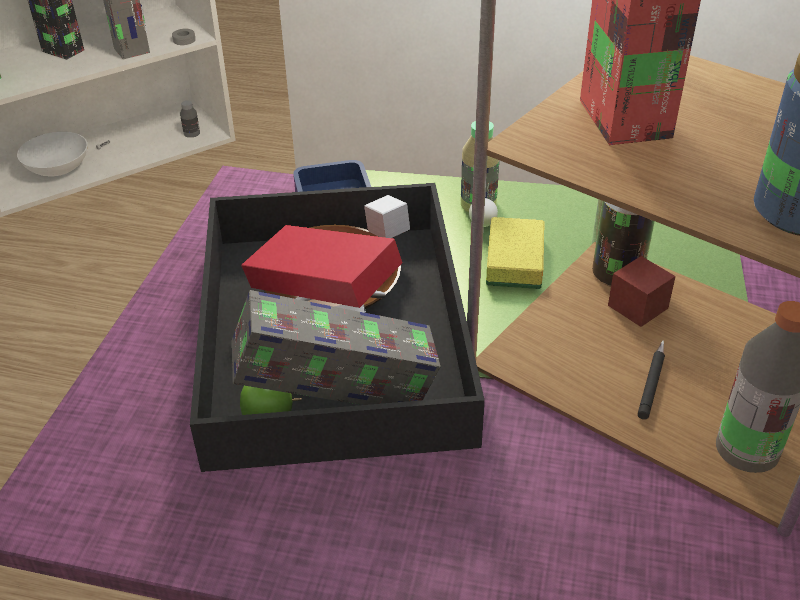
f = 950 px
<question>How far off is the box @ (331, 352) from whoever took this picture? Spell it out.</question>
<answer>Ninety-six centimetres</answer>
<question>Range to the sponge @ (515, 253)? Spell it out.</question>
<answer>One hundred twenty-three centimetres</answer>
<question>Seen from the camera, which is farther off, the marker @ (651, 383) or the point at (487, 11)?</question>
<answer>The marker @ (651, 383)</answer>
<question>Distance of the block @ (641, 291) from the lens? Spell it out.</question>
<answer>One hundred thirteen centimetres</answer>
